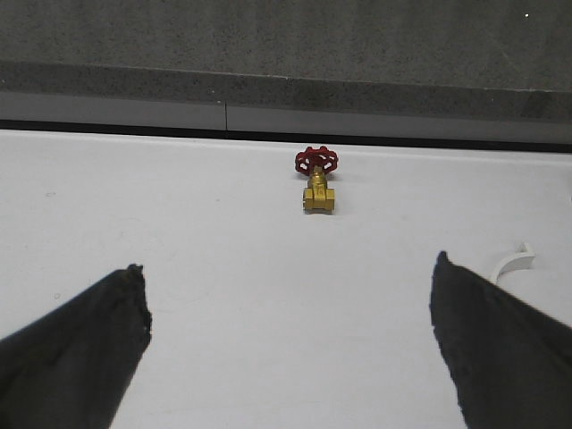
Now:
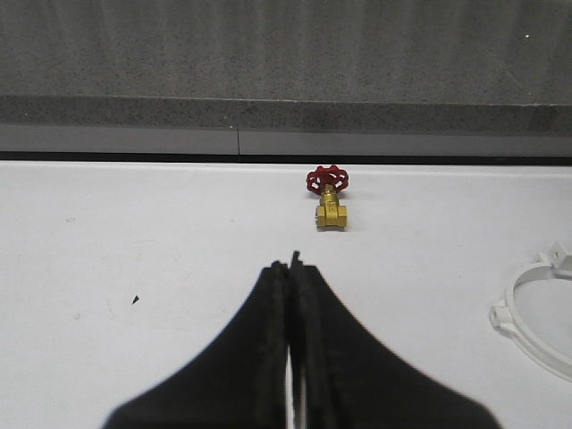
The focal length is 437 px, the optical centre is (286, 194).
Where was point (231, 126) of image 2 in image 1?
[218, 101]
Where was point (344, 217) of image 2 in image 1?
[332, 200]
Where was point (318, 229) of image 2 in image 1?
[305, 211]
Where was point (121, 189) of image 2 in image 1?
[104, 162]
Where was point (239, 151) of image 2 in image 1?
[226, 127]
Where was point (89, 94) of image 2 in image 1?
[70, 62]
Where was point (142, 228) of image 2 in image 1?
[125, 205]
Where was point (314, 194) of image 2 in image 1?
[302, 174]
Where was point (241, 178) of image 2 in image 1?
[228, 155]
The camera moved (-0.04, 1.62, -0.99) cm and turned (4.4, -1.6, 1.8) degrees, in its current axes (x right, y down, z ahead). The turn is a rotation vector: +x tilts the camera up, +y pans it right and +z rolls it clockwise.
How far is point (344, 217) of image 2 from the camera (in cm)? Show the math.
In image 1: (332, 200)
Lens distortion: small
Corrected for the turn = (332, 200) rotated by (-4.4, 1.6, -1.8) degrees = (345, 232)
Disparity in y = 232 - 217 = 15 px
Pixels from centre = 232 - 194 = 38 px
Depth = (focal length * move down - pixels from centre * move ahead) / disparity = (437 * 1.62 - 38 * (-0.99)) / 15 = (707.94 - (-37.62)) / 15 = 745.56 / 15 = 49.7 cm
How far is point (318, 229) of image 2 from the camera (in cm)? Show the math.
In image 1: (305, 211)
Lens distortion: small
Corrected for the turn = (305, 211) rotated by (-4.4, 1.6, -1.8) degrees = (318, 244)
Disparity in y = 244 - 229 = 15 px
Pixels from centre = 244 - 194 = 50 px
Depth = (focal length * move down - pixels from centre * move ahead) / disparity = (437 * 1.62 - 50 * (-0.99)) / 15 = (707.94 - (-49.5)) / 15 = 757.44 / 15 = 50.5 cm
